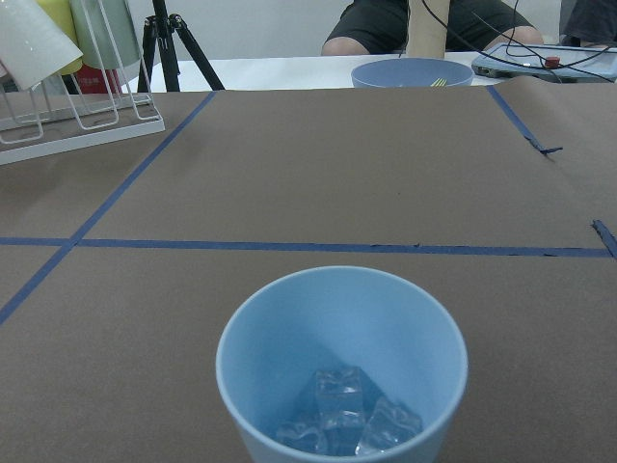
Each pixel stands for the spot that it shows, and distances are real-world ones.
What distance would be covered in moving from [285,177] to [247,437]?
324mm

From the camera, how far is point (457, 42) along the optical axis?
4.355 ft

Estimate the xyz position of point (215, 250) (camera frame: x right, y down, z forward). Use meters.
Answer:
(-0.070, 0.012, 0.335)

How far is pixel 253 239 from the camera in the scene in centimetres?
34.3

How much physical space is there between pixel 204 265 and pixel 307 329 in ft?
0.509

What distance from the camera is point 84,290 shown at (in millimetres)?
304

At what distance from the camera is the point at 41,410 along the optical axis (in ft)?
0.743

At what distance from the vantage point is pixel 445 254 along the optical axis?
31.5cm

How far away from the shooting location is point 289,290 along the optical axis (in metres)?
0.172

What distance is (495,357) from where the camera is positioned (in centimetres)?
23.8

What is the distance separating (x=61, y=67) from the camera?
0.463 meters

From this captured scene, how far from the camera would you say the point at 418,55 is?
3.847ft

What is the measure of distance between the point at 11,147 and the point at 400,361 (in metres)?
0.539

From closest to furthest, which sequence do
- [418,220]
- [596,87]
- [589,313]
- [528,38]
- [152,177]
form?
[589,313] → [418,220] → [152,177] → [596,87] → [528,38]

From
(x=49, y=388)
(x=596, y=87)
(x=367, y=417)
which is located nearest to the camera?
(x=367, y=417)

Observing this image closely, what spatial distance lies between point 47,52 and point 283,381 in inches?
17.66

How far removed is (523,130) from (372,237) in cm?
26.8

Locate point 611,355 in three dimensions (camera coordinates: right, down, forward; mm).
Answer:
(159, 64, 235)

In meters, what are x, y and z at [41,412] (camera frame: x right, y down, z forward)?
(-0.135, 0.090, 0.225)

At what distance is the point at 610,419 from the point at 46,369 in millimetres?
288

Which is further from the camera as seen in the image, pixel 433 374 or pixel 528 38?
pixel 528 38

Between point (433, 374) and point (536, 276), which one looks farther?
point (536, 276)
